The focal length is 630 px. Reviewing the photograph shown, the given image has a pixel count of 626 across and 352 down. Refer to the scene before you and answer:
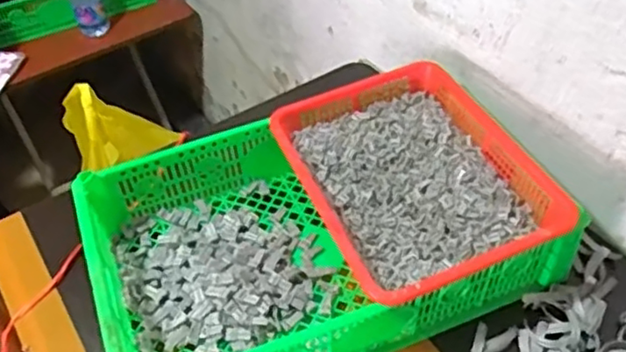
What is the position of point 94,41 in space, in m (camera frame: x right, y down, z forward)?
(-0.518, -0.318, 1.499)

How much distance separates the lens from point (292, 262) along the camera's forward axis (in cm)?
70.1

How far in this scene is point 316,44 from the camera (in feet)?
3.722

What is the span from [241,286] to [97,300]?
144 mm

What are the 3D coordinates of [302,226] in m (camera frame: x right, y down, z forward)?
(-0.013, 0.060, 0.750)

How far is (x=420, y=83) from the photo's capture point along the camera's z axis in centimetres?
80.1

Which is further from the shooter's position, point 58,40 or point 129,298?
point 58,40

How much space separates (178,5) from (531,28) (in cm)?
109.2

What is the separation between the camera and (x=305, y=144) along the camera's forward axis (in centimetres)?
74.8

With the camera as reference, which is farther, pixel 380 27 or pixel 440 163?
pixel 380 27

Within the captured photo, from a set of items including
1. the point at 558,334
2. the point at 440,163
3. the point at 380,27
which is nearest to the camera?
the point at 558,334

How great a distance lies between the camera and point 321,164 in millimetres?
730

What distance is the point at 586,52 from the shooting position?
0.651m

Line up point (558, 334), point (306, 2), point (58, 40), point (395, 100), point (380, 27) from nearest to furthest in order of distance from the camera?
point (558, 334) → point (395, 100) → point (380, 27) → point (306, 2) → point (58, 40)

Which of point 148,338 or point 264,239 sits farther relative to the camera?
point 264,239

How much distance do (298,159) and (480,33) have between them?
0.276m

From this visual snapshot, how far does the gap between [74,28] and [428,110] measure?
1.014 m

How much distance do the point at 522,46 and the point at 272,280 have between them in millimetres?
386

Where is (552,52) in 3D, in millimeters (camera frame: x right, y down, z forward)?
(260, -135, 687)

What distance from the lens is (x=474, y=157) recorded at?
0.721 meters

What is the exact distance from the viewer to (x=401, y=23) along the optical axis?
0.890m

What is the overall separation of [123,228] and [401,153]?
33.9 centimetres

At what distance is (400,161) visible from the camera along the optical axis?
734mm
